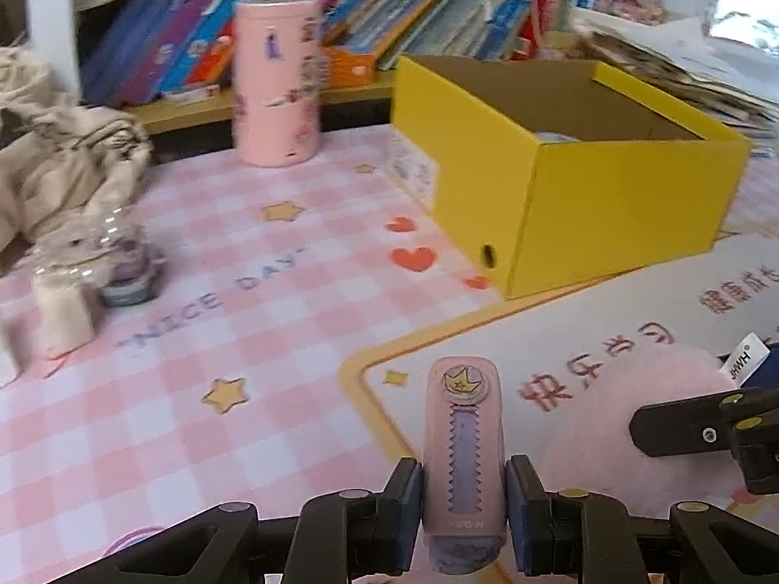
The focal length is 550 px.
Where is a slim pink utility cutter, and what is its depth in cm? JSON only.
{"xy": [464, 455], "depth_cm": 15.2}
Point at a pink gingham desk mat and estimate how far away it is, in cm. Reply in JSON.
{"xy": [100, 418], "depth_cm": 25.9}
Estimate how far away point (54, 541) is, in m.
0.199
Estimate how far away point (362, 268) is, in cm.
39.5
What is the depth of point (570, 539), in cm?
9.7
